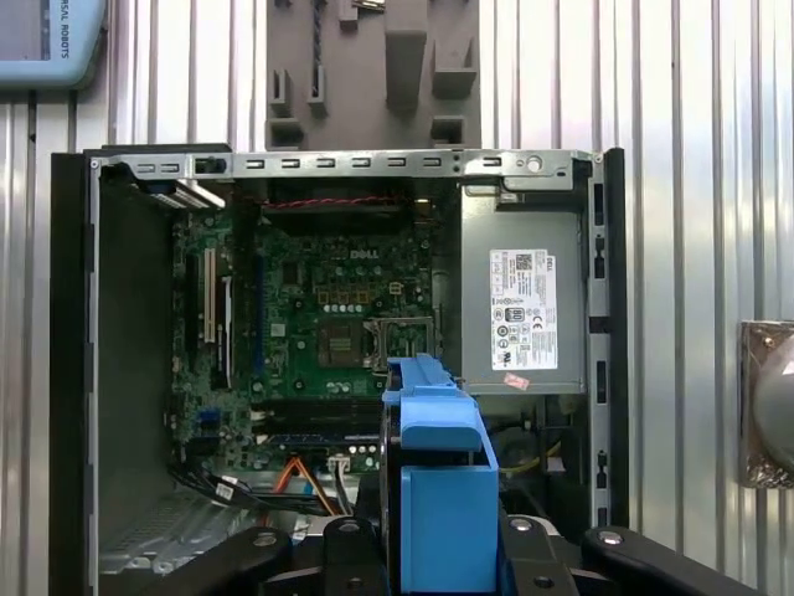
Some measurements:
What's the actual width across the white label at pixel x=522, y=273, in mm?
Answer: 42 millimetres
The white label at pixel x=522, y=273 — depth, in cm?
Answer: 31.9 centimetres
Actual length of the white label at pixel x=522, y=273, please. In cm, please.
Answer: 7.7 centimetres
